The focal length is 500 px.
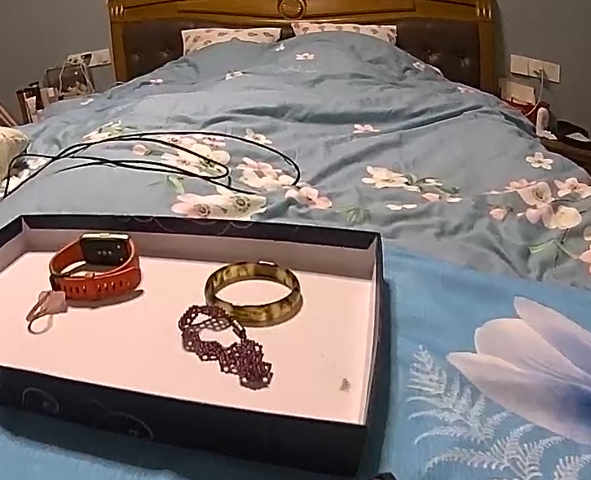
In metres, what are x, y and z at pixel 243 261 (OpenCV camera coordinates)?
(-0.039, 0.016, 0.369)

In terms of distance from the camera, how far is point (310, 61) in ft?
5.70

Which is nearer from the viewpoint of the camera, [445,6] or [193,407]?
[193,407]

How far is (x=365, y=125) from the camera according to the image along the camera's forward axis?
1236mm

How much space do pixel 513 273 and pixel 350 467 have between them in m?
0.50

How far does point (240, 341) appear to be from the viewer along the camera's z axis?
11.09 inches

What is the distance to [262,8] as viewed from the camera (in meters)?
2.16

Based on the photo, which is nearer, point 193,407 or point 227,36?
point 193,407

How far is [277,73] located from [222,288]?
56.02 inches

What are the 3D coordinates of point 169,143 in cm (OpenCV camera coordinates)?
(-21.3, -17.6, 85.9)

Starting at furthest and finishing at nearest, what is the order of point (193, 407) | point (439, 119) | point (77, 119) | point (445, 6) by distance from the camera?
1. point (445, 6)
2. point (77, 119)
3. point (439, 119)
4. point (193, 407)

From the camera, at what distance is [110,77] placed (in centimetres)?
247.7

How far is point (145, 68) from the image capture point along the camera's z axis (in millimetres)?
2334

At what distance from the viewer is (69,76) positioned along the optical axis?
2440 mm

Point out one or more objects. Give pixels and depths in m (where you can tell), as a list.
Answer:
- orange watch (97, 269)
- purple beaded bracelet (227, 345)
- green-gold bangle (253, 292)
- dark blue tray (81, 407): 0.210 m
- pink ring (43, 307)

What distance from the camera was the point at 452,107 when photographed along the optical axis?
1349mm

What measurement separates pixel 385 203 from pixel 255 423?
0.65 meters

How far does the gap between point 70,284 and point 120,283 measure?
35 millimetres
